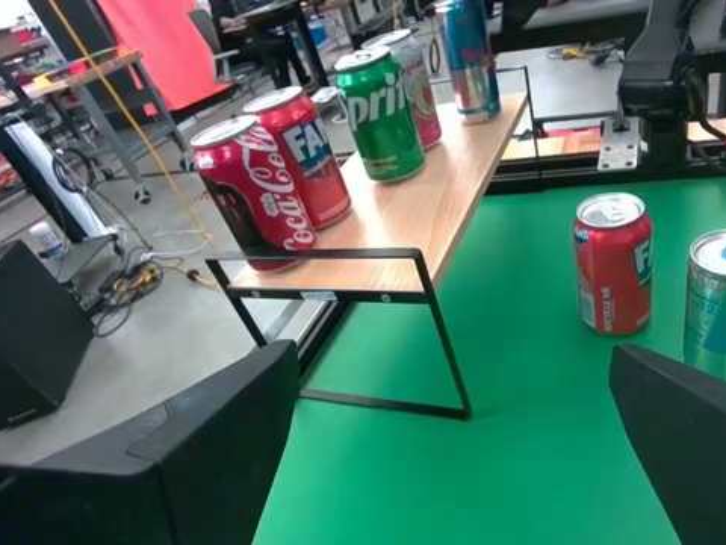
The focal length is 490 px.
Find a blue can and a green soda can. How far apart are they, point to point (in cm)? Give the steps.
Blue can: pixel (459, 32), depth ≈ 52.1 cm
Green soda can: pixel (371, 77), depth ≈ 44.3 cm
Gap in the image plane ≈ 11.9 cm
Depth gap = 52.1 − 44.3 = 7.8 cm
Straight-line distance = √(gap in the image plane² + depth gap²) = √(11.9² + 7.8²) = 14.2 cm
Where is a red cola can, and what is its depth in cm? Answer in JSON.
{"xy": [613, 224], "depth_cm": 39.5}
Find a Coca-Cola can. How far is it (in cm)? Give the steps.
Position in the image: (241, 161)
Edge pixels: (221, 123), (284, 249)
Size in the image = √((284 − 221)² + (249 − 123)²) = 141 px
Actual size ≈ 10.9 cm
Distance from the camera = focal length × actual size / size in the image = 490 × 10.9 / 141 = 37.9 cm
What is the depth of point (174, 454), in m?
0.061
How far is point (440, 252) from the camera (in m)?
0.385
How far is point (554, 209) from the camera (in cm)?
66.5
